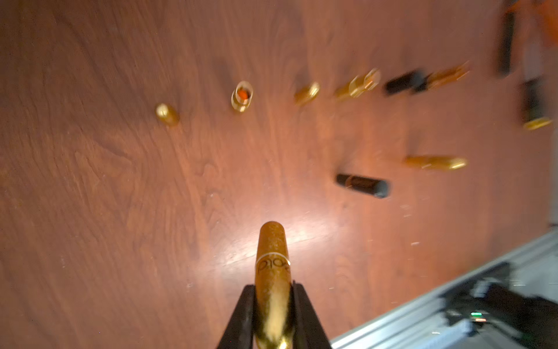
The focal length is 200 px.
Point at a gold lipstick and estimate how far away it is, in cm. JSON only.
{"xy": [274, 329], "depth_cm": 7.3}
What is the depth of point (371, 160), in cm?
30.6
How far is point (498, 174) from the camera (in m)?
0.399
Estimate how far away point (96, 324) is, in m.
0.229
